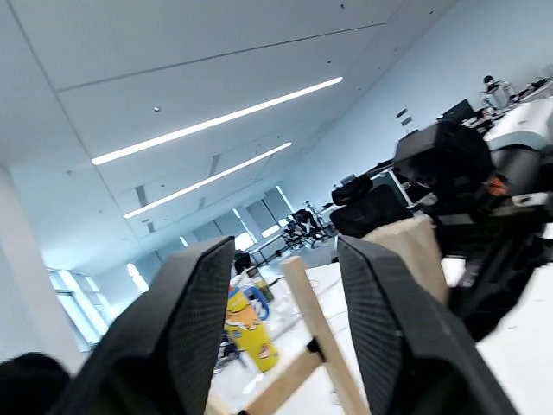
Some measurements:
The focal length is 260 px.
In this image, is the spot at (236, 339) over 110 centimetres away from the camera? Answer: No
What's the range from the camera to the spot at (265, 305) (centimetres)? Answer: About 71.9 centimetres
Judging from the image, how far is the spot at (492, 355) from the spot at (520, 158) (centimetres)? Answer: About 25.2 centimetres
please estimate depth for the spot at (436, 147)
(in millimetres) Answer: About 165 millimetres
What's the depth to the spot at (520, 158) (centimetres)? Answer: About 19.1 centimetres
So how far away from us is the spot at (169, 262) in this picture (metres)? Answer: About 0.070 metres
